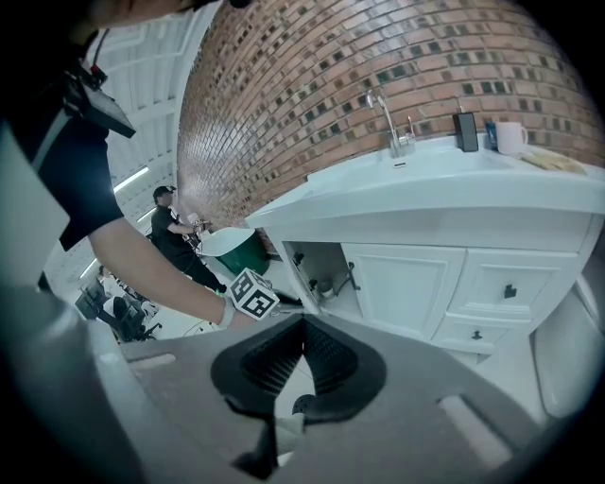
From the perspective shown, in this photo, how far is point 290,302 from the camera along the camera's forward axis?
37.2cm

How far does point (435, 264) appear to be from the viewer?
0.240 m

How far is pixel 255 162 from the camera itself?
101.5cm

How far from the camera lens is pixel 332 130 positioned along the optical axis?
0.585 meters

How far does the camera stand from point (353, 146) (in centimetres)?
58.1

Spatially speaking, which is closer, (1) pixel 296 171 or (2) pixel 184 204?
(1) pixel 296 171

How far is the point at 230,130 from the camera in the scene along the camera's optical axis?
93.4 centimetres

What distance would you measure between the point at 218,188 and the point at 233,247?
0.888 m

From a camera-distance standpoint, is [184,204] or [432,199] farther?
[184,204]

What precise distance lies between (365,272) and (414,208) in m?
0.248

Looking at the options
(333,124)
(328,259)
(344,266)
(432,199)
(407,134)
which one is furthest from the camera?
(344,266)

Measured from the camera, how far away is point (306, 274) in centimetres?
68.2

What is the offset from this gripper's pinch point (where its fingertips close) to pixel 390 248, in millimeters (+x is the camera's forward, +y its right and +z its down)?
(186, 204, -44)

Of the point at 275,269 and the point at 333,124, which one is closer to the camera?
the point at 333,124

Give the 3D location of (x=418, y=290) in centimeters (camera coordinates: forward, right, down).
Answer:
(30.4, 30.0, 12.1)

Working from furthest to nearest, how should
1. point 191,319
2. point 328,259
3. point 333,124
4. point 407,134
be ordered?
point 191,319, point 328,259, point 333,124, point 407,134

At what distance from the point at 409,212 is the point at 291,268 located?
487mm

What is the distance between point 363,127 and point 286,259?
677mm

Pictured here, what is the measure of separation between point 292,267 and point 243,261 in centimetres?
111.8

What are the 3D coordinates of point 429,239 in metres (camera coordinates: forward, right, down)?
(0.223, 0.244, -0.009)

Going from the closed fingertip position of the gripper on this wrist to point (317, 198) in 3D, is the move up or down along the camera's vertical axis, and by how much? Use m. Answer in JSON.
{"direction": "up", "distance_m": 0.149}

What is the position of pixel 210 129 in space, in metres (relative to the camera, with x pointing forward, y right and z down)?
(1.051, -0.926, -1.139)

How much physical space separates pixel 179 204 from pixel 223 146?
16.402 ft

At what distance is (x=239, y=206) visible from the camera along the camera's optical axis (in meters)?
1.617

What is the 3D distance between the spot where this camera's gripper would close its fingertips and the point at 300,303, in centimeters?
30.6

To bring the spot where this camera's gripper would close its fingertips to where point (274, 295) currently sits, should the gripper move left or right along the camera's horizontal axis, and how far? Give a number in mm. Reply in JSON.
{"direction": "left", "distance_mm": 52}

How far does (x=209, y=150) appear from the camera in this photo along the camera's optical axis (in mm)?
1272
